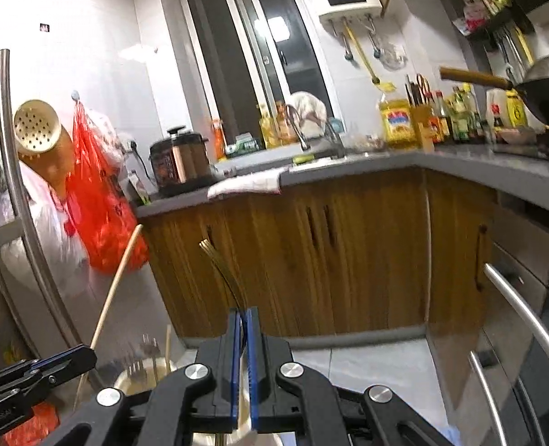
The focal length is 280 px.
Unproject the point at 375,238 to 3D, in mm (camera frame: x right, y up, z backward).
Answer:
(368, -48, -974)

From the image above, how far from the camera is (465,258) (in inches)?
23.31

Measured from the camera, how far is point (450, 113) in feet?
3.147

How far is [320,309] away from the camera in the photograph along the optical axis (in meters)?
1.100

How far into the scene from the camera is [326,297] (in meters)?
1.080

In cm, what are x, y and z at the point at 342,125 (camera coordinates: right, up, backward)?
(36.9, 51.9, -139.7)

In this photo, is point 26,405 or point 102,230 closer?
point 26,405

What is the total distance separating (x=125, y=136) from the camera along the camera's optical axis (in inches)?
46.53

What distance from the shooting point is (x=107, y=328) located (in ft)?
2.971

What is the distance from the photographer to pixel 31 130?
658 millimetres

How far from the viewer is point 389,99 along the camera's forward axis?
3.952 ft

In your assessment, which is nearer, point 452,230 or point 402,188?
point 452,230

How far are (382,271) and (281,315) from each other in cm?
45.8

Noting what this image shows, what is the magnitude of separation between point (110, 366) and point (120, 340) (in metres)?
0.124

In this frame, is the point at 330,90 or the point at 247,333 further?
the point at 330,90

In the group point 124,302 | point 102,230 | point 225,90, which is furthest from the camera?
point 225,90

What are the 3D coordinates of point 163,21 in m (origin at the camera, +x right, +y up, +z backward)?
(-0.622, 1.268, -1.295)

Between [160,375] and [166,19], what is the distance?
72.71 inches

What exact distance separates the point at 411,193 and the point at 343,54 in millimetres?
899

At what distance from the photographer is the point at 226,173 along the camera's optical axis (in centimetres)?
143.7

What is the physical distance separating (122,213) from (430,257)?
116.1cm

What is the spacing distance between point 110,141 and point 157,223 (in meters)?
0.414

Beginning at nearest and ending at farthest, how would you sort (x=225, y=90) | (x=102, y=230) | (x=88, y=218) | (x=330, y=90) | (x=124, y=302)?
(x=88, y=218) < (x=102, y=230) < (x=124, y=302) < (x=330, y=90) < (x=225, y=90)
